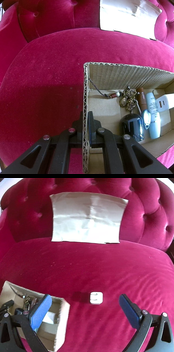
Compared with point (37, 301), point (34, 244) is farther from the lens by 7 in.
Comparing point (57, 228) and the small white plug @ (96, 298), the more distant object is point (57, 228).
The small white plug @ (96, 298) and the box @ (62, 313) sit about 3 in from each other.
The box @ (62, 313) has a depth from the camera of 5 in.
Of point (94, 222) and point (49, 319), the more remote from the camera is point (94, 222).
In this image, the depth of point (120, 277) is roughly 9 in.
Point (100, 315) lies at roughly 7 in from the camera.
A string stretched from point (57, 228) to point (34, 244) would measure 6 in.
